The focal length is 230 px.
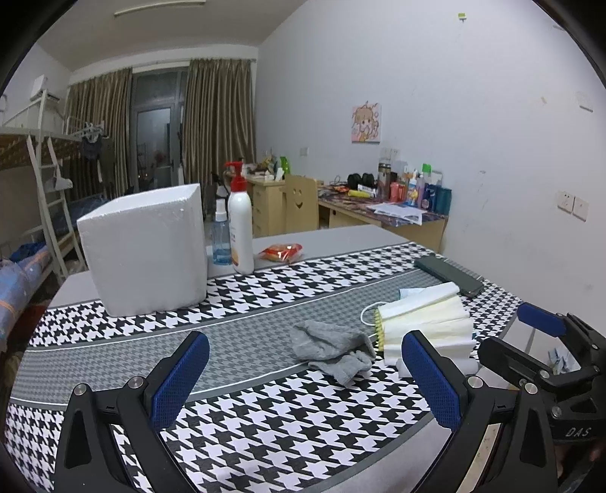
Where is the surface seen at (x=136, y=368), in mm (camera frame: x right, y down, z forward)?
(-195, 121, 200)

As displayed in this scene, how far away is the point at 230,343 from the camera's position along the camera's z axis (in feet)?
0.855

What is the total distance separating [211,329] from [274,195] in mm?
1688

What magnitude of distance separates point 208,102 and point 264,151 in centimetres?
129.1

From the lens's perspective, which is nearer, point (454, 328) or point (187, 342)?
point (187, 342)

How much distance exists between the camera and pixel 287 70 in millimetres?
2103

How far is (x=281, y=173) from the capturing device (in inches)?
74.68

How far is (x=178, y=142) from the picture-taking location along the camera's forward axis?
2.925 metres

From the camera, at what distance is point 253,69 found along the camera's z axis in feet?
9.286

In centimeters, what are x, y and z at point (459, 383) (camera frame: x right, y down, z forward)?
(5.6, 4.3, 6.2)

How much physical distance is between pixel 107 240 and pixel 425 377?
346 millimetres

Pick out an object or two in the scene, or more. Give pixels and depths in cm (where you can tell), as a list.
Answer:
- white looped cord (365, 313)
- houndstooth cloth (265, 417): 17.7 cm

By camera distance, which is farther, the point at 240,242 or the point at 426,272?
the point at 426,272

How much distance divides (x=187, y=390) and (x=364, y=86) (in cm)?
190.1

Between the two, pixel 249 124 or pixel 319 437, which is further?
pixel 249 124

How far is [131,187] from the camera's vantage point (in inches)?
82.17

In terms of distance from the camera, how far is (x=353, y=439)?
0.517 ft

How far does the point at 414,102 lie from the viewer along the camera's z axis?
103.4cm
